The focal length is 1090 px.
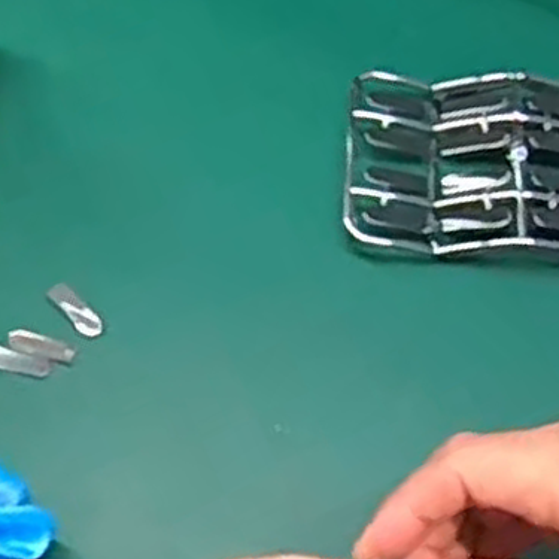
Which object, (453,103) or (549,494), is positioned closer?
(549,494)

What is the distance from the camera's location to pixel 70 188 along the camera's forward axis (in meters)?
0.480

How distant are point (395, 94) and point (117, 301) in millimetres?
153

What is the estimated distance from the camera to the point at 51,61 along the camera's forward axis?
51.2 centimetres

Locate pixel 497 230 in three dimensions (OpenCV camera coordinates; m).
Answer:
(0.091, -0.021, 0.450)

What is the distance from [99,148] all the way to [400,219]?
0.137m

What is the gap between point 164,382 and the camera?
45.2 centimetres

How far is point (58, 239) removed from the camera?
0.470 meters

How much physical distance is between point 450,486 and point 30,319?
212 mm

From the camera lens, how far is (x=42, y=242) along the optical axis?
18.49 inches

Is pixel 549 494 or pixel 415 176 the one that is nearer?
pixel 549 494

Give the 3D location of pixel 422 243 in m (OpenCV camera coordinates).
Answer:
(0.061, -0.015, 0.459)

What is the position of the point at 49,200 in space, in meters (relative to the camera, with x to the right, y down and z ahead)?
(-0.098, -0.034, 0.479)

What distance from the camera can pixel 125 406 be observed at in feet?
1.471

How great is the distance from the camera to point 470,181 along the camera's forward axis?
467 millimetres

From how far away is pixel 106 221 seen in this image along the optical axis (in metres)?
0.472

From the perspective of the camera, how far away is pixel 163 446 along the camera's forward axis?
1.468 ft

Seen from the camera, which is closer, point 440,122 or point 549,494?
point 549,494

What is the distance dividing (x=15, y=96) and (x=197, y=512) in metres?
0.205
